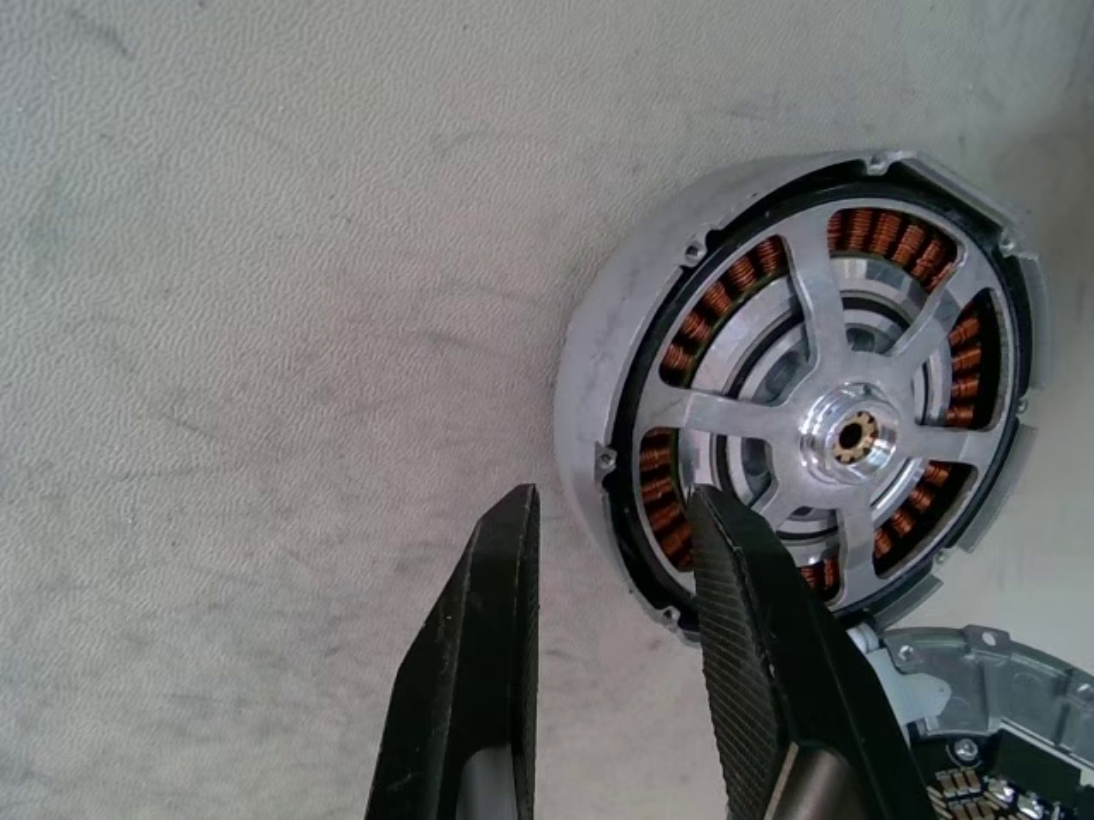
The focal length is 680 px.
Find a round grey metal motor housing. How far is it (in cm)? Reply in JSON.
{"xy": [811, 340], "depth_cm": 12.2}
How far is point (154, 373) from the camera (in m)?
0.111
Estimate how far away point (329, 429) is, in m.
0.125
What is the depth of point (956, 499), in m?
0.143
